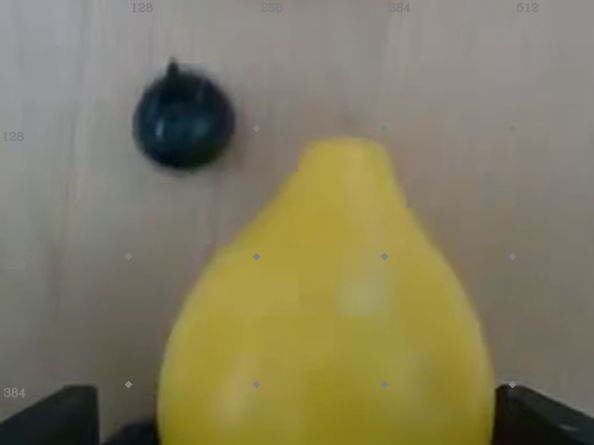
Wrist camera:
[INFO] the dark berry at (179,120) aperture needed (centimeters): 1.5
